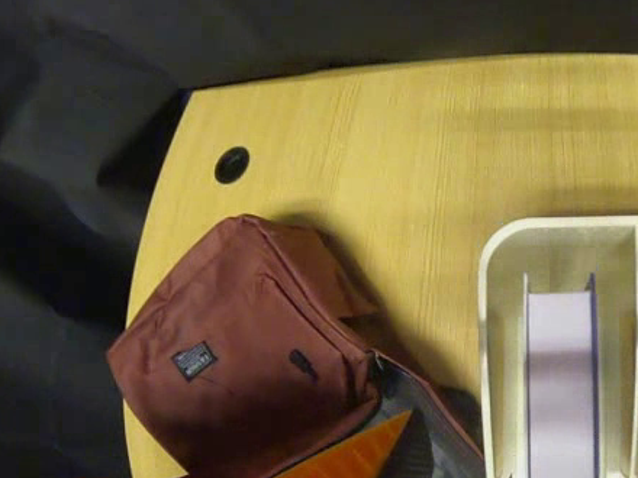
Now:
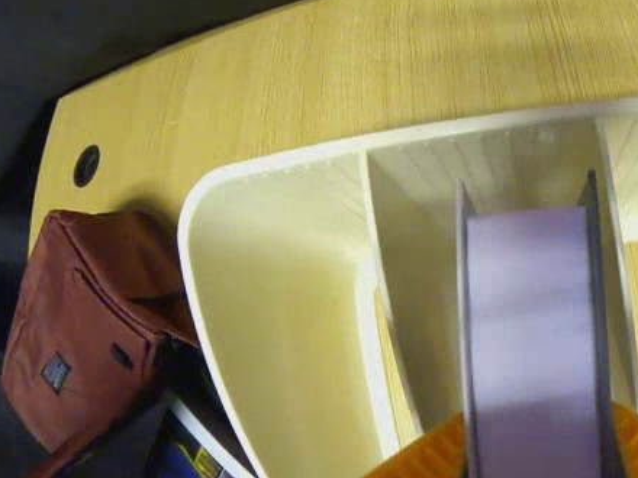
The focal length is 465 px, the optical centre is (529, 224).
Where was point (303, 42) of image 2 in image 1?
[475, 101]
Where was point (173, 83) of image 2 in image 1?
[334, 109]
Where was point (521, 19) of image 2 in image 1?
out of view
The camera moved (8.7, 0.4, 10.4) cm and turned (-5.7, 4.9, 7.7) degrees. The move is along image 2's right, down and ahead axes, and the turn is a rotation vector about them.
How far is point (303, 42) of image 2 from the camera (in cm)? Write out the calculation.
In image 1: (475, 101)
Lens distortion: too large to triangulate
Depth ≈ 37.0 cm
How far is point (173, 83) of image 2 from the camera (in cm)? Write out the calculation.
In image 1: (334, 109)
Lens distortion: too large to triangulate
Depth ≈ 37.4 cm
